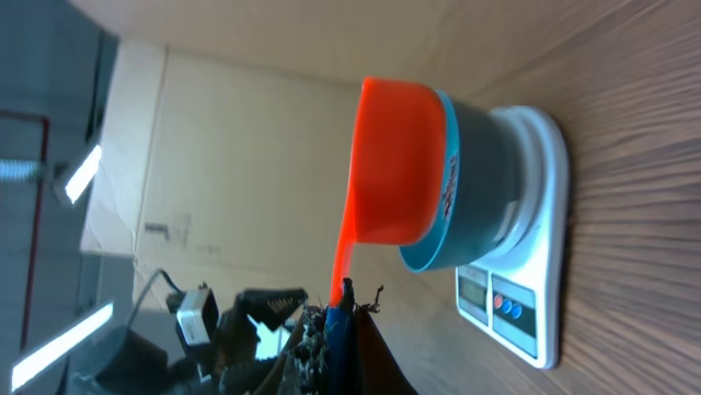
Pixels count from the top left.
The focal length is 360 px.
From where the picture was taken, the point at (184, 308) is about 34.6 cm away.
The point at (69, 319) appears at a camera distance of 267.0 cm.
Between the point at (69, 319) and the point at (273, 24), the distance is 302.8 cm.
